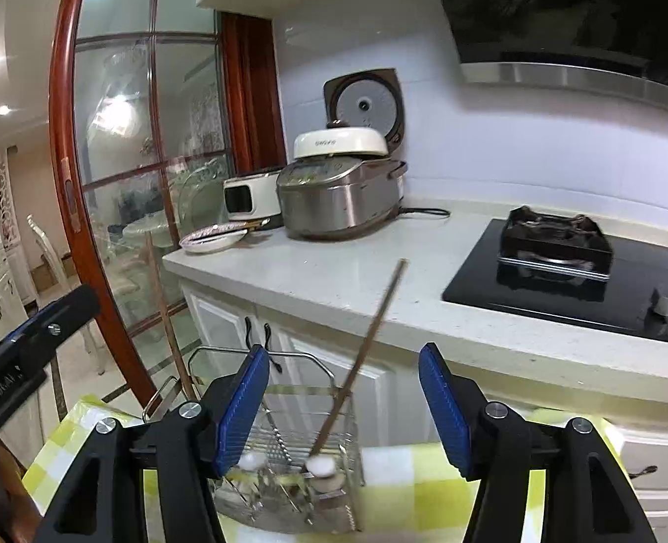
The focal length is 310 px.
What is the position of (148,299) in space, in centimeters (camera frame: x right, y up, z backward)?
(-64.6, -9.4, -91.9)

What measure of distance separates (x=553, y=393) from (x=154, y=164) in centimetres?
116.0

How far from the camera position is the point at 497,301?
0.361m

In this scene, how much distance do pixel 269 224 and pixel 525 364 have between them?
2.448 ft

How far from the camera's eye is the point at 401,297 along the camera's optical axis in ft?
1.366

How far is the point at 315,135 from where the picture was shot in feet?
2.071

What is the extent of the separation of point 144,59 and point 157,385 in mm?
1182

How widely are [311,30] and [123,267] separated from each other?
1.043 m

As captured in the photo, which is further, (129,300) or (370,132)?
(129,300)

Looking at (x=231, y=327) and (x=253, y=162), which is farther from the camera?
(x=253, y=162)

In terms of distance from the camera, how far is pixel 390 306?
0.401m

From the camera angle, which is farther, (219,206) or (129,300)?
(219,206)

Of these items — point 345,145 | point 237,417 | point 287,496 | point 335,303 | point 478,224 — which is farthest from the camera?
point 478,224

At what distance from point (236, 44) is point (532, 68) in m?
1.054

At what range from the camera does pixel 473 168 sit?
0.756m

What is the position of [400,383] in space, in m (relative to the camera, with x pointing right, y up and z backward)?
(0.101, -0.171, -0.438)

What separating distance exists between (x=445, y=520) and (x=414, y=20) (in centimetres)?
108.6

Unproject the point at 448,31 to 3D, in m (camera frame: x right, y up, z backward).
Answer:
(0.313, 0.680, -0.617)

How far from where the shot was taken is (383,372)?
45.2 centimetres

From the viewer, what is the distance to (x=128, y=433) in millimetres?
66

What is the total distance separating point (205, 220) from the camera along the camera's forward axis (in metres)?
1.073

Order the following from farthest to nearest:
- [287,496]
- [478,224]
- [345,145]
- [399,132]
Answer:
[399,132] → [478,224] → [345,145] → [287,496]

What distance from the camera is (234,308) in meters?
0.666
